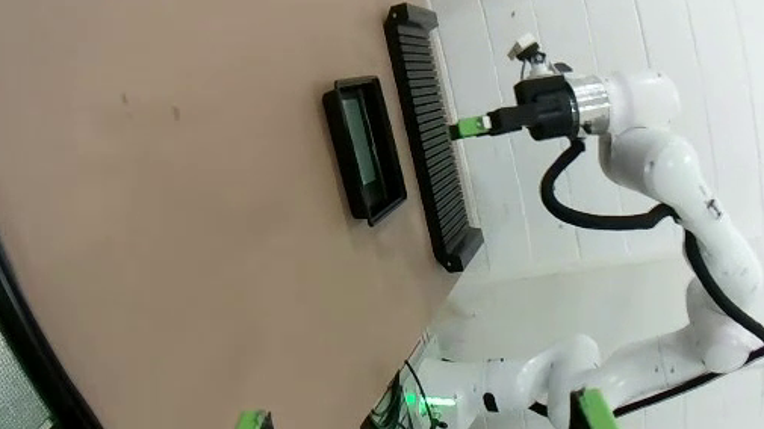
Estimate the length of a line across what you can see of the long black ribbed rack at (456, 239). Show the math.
Real size ≈ 47.1 cm
Opposite edges: (405, 3), (461, 269)
Size in pixels = √((461 − 405)² + (269 − 3)²) = 272 px
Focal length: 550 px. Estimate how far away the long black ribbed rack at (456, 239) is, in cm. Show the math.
Depth = focal length × real size ÷ size in pixels = 550 × 47.1 ÷ 272 = 95.2 cm
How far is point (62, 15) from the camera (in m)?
0.303
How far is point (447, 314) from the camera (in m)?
2.338
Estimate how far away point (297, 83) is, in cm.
60.6
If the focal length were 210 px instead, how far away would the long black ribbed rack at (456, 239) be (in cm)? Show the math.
Depth = focal length × real size ÷ size in pixels = 210 × 47.1 ÷ 272 = 36.4 cm
